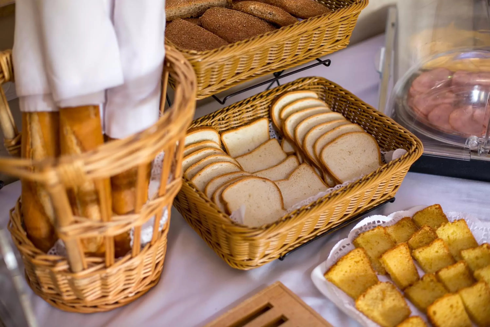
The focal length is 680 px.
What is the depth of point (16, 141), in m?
1.002
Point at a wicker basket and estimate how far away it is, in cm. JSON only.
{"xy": [306, 216], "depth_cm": 102.0}
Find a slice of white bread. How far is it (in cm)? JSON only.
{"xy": [255, 200], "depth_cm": 112.1}
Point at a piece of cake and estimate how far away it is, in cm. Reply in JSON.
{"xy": [353, 273], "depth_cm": 104.3}
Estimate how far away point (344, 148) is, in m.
1.230
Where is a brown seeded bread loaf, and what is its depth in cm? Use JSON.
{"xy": [233, 24], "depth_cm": 116.7}
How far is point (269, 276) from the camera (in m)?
1.096
